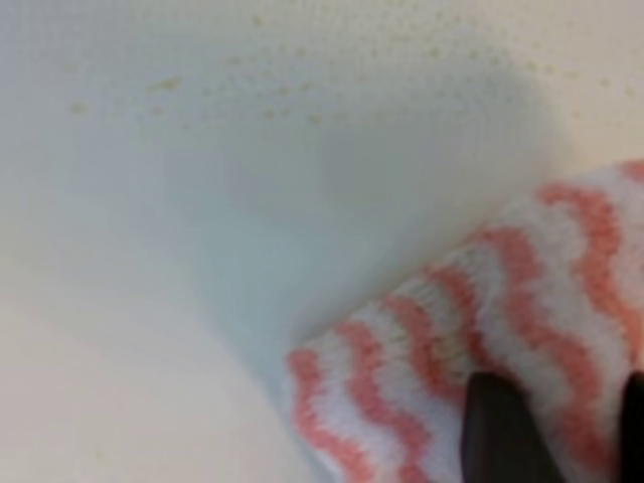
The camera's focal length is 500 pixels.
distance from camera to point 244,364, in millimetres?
122 mm
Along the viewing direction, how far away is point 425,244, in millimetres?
128 mm
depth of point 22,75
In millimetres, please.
119 mm
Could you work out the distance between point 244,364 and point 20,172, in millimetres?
70 mm
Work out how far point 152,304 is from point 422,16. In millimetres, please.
100 mm
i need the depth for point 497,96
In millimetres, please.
131 mm
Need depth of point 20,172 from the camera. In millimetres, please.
118 mm
